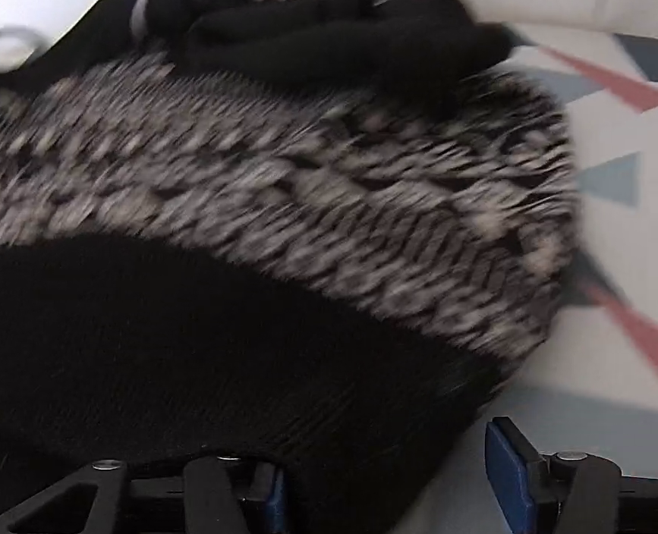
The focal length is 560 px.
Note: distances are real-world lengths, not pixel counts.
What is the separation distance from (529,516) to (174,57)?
17.26 inches

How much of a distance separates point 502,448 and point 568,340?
0.361ft

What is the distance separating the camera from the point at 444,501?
0.144m

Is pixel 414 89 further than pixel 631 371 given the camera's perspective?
Yes

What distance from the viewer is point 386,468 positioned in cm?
13.7

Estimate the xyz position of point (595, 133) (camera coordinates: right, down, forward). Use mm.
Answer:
(162, -85, 317)

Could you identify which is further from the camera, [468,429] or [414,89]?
[414,89]

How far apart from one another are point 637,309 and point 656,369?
0.032 m

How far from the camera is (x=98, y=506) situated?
7.5cm

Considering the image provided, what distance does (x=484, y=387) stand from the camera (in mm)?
154

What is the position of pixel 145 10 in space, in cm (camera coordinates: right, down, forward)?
(-17.6, -23.7, 47.1)

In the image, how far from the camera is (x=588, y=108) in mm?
343

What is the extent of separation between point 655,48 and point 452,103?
26.1 cm

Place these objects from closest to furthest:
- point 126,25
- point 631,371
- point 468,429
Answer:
point 468,429, point 631,371, point 126,25

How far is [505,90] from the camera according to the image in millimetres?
333

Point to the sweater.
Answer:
[217,230]

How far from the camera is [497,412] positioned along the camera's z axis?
17.5cm

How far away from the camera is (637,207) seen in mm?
258
